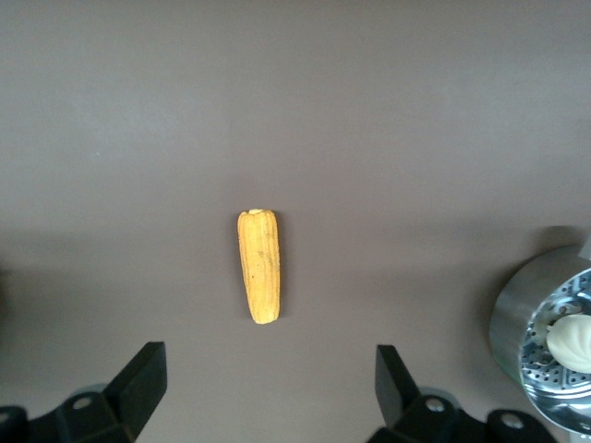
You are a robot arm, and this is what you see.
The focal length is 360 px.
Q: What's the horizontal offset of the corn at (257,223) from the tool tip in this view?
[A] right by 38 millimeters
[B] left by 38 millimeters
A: [B]
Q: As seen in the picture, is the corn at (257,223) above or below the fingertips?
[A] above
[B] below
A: [A]
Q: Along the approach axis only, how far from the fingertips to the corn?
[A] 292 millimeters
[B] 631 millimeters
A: [A]
